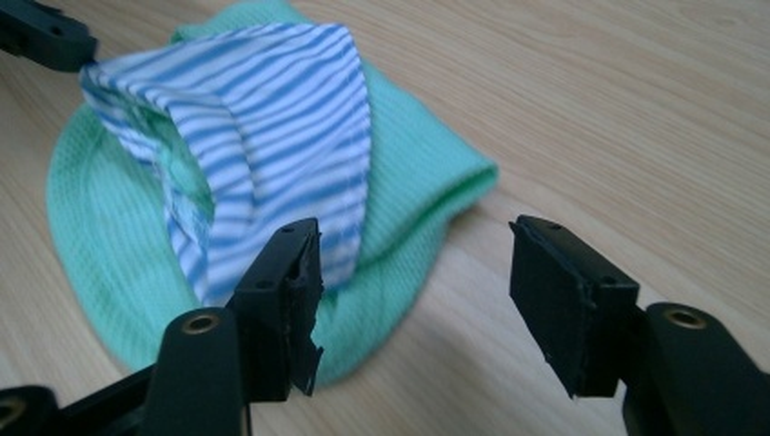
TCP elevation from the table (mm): 32
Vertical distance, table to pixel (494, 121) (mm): 0
